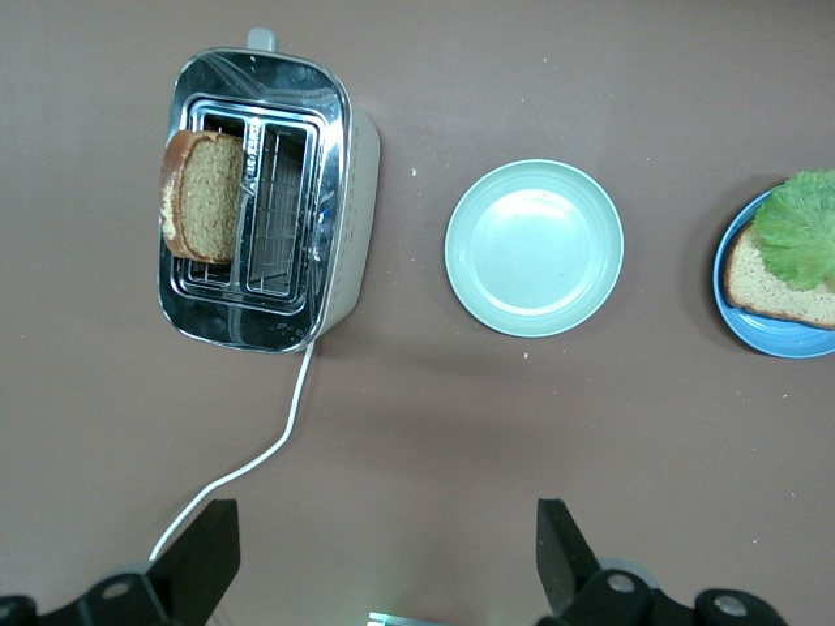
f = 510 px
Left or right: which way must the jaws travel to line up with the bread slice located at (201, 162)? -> left
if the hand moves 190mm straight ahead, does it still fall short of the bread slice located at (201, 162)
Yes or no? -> yes
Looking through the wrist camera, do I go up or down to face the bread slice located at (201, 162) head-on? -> up
